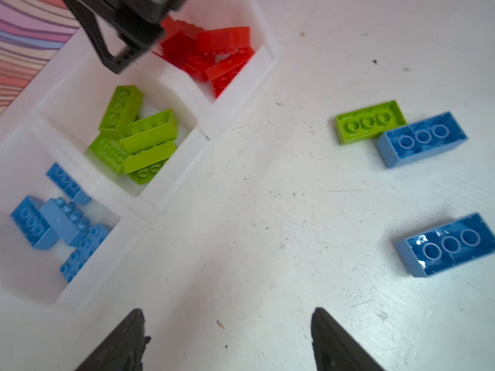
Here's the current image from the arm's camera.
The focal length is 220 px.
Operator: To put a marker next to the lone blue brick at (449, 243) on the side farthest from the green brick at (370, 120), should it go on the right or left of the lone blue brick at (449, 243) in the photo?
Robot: right
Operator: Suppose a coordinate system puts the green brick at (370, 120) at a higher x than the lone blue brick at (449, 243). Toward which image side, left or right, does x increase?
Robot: left
